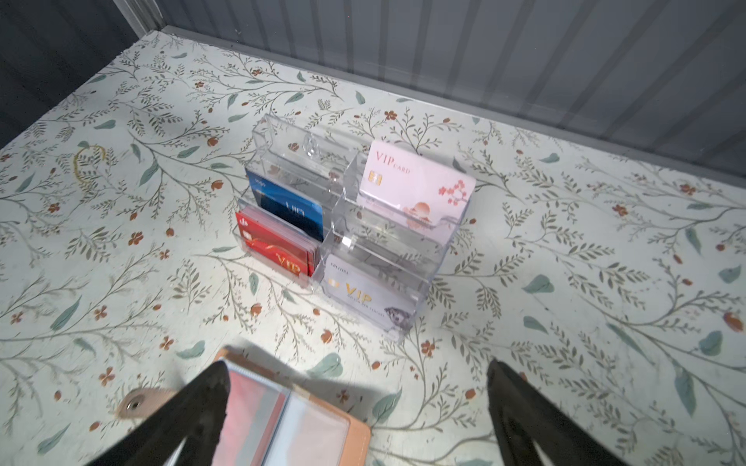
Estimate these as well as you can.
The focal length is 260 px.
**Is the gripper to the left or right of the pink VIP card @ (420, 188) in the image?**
left

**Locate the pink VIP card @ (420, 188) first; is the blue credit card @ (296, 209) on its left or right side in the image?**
left

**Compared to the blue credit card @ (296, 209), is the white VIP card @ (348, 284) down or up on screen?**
down

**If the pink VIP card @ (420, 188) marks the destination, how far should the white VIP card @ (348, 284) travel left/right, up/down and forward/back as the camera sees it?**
6.0 cm right, 7.8 cm up, 3.0 cm back

